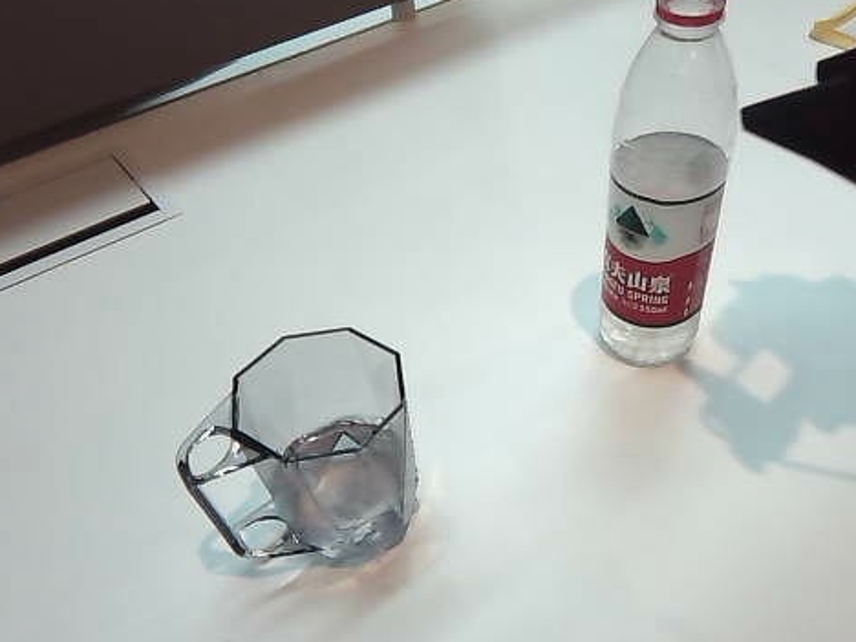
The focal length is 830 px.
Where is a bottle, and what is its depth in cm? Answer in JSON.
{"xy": [677, 105], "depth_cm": 40.2}
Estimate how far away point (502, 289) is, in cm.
57.4
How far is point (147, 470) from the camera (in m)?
0.478
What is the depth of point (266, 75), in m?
0.767
